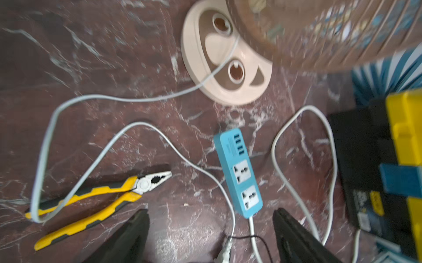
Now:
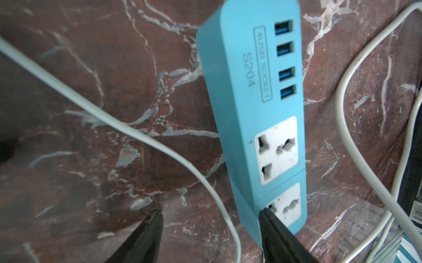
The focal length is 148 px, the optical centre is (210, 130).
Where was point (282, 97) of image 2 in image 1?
[240, 154]
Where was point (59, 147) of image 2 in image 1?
[178, 172]
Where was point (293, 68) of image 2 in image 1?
[242, 145]
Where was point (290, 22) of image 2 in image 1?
[238, 134]
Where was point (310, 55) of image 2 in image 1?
[254, 137]
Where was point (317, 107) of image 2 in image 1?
[264, 156]
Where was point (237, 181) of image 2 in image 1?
[230, 185]
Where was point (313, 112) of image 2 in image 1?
[262, 158]
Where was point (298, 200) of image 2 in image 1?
[255, 193]
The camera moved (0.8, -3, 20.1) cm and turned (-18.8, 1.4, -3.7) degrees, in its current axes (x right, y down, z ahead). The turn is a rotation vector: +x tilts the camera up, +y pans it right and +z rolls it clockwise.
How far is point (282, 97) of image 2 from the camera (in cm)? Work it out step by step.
Same point in image 1: (240, 154)
Lens distortion: small
Without the rotation = (240, 154) rotated by (18.8, -1.4, 3.7) degrees = (236, 107)
Parallax in x = 236 - 282 = -46 px
Pixels from centre = 236 - 210 = 26 px
Depth = (focal length * move right - pixels from centre * move ahead) / parallax = (148 * 0.8 - 26 * 20.1) / (-46) = (118.4 - 522.6) / (-46) = -404.2 / (-46) = 8.8 cm
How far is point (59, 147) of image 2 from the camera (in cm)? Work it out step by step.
Same point in image 1: (178, 172)
Lens distortion: small
Without the rotation = (178, 172) rotated by (18.8, -1.4, 3.7) degrees = (174, 120)
Parallax in x = 174 - 59 = 115 px
Pixels from centre = 174 - 210 = -36 px
Depth = (focal length * move right - pixels from centre * move ahead) / parallax = (148 * 0.8 - (-36) * 20.1) / 115 = (118.4 - (-723.6)) / 115 = 842 / 115 = 7.3 cm
